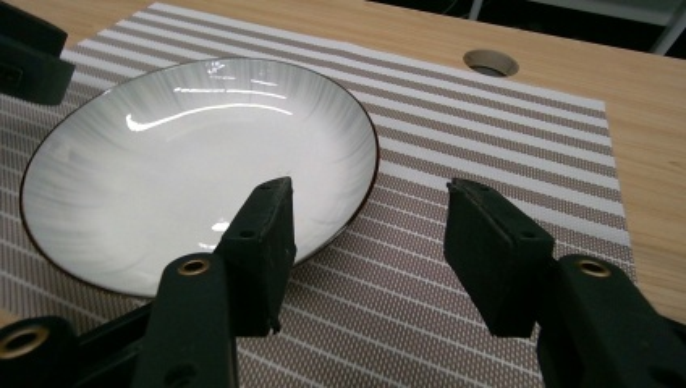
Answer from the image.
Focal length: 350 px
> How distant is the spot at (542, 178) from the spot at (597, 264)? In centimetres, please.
~17.7 cm
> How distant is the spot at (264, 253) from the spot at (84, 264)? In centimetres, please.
~12.1 cm
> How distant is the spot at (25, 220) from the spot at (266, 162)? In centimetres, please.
~11.6 cm
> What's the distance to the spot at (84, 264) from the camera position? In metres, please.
~0.148 m
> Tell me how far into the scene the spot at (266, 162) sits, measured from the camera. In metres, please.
~0.218 m
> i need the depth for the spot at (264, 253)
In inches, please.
~2.9 in
